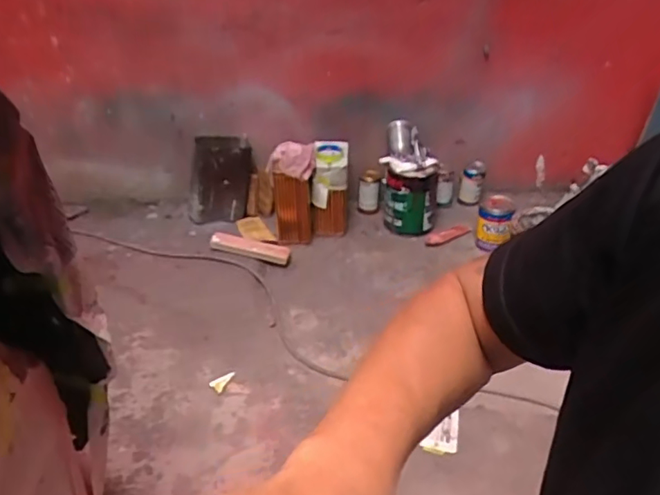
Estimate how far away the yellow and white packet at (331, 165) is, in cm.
160.2
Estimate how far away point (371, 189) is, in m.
1.732
